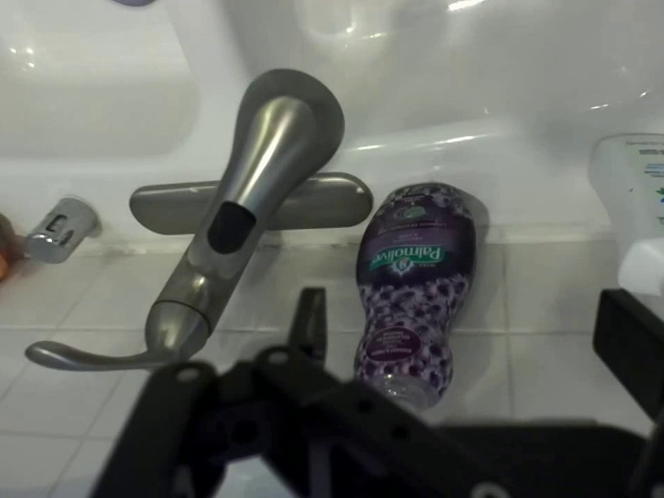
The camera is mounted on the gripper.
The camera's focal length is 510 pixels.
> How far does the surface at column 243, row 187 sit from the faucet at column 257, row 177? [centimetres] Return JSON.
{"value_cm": 1.0}
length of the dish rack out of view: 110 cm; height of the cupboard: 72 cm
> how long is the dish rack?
the dish rack is 110 cm long.
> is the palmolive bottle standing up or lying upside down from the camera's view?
its label looks upside down from the camera's view.
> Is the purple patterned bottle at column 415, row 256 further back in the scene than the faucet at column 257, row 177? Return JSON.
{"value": true}
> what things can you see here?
there's a metal faucet, a white sink, a purple palmolive bottle, a white bottle at the right edge, a small chrome fitting, white tiles and a black gripper.
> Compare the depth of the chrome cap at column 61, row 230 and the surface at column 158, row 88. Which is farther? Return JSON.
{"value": "surface at column 158, row 88"}
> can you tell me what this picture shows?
it's a view past a black gripper of a white sink with a brushed metal faucet, with a purple palmolive bottle and other items on the white tiled counter.
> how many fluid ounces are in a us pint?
16 fluid ounces
